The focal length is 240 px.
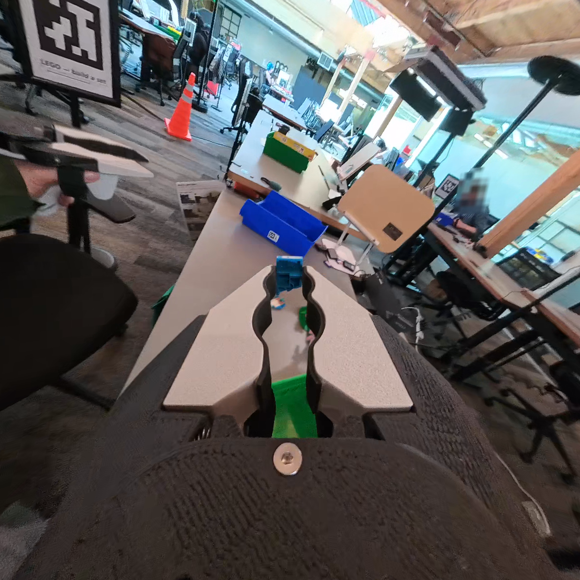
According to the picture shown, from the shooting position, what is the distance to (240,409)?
6.9 centimetres

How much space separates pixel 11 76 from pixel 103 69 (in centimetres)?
232.7

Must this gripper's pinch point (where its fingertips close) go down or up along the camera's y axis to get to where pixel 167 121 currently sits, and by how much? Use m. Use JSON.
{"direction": "up", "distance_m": 2.239}

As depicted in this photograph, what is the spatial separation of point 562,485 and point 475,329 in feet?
5.12

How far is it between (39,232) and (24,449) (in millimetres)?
1092

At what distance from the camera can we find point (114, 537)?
0.04m

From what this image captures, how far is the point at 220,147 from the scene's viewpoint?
12.022 feet

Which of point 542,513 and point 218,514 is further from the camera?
point 542,513

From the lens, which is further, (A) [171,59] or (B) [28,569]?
(A) [171,59]

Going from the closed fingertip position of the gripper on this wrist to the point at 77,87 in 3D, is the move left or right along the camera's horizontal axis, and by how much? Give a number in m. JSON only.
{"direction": "left", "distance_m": 0.701}

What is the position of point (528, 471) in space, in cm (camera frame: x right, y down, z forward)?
(163.4, 124.3, 166.5)

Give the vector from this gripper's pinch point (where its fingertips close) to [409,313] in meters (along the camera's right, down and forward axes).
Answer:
(1.171, 0.246, 2.237)

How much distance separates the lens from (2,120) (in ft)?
0.84

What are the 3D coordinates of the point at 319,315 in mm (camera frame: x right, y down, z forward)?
(12, 10, 97)

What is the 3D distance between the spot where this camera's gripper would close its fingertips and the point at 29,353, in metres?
0.74

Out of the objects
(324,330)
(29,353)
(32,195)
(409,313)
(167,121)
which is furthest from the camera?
(167,121)

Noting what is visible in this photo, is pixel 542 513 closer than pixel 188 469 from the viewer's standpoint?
No

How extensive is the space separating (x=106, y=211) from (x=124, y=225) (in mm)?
1175

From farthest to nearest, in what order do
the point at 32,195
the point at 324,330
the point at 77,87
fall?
the point at 77,87 → the point at 32,195 → the point at 324,330

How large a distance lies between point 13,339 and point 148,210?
1522 mm

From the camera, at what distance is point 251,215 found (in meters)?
0.88

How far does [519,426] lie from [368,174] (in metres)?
2.42

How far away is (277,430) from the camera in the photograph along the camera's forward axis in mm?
435

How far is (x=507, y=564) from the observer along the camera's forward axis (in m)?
0.04

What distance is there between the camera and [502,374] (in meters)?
2.47

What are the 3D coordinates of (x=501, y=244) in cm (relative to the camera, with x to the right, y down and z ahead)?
(228.6, -49.2, 263.3)

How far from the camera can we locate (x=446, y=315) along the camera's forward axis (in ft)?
8.45
